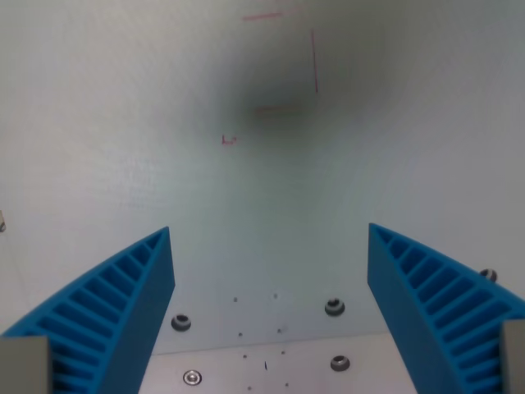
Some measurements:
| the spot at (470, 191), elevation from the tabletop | 0.0 centimeters |
